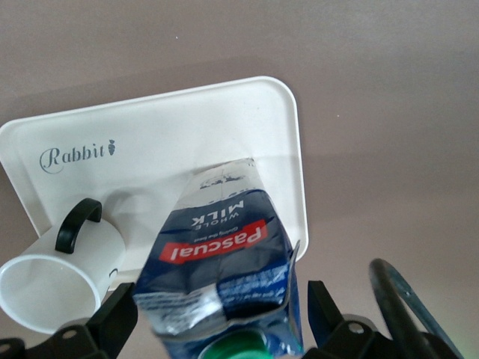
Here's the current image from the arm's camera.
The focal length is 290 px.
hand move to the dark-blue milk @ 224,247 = Right: 0.1 in, up: 1.1 in and back: 0.7 in.
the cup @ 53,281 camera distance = 12.1 in.
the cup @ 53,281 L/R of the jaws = Left.
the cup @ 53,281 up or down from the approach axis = Down.
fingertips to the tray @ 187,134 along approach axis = 5.5 in.
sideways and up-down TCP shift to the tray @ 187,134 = Left: 1.7 in and up: 3.6 in.
